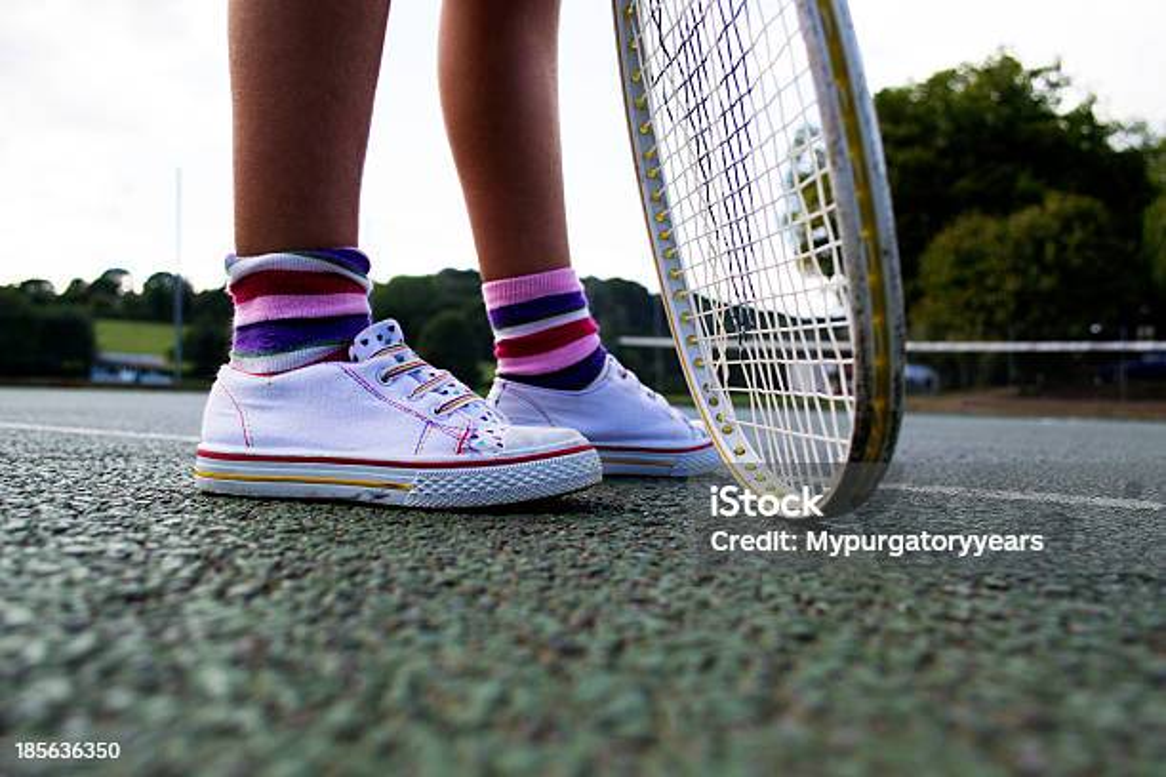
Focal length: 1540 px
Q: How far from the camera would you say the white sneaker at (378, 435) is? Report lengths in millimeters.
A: Looks like 845 millimeters.
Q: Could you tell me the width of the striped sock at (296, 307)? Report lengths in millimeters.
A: Around 82 millimeters, I'd say.
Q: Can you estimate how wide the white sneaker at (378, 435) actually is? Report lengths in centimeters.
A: Looks like 9.9 centimeters.
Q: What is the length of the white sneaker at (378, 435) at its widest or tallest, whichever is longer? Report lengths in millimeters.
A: Roughly 220 millimeters.
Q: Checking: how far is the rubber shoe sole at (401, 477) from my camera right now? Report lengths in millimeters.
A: Maybe 825 millimeters.
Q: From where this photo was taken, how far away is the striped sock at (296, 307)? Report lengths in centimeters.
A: 85.6 centimeters or so.
